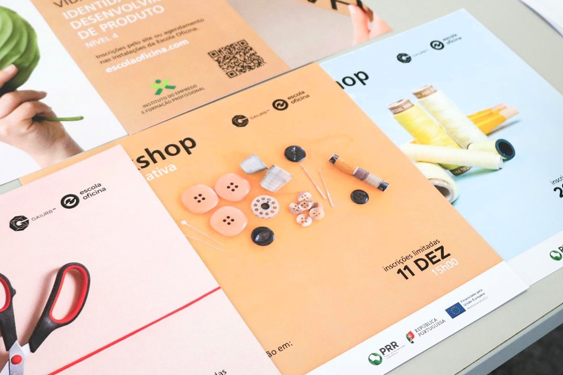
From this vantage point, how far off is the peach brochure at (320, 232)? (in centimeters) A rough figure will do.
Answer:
Looks like 57 centimeters.
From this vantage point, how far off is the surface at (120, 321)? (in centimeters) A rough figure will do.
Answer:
Looks like 53 centimeters.
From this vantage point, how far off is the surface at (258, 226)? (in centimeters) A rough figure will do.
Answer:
Looks like 57 centimeters.
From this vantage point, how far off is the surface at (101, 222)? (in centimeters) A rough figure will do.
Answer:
Looks like 56 centimeters.
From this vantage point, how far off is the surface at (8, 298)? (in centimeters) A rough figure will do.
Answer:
Looks like 53 centimeters.
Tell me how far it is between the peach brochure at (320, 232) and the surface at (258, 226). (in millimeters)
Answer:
Straight line: 34 millimeters.
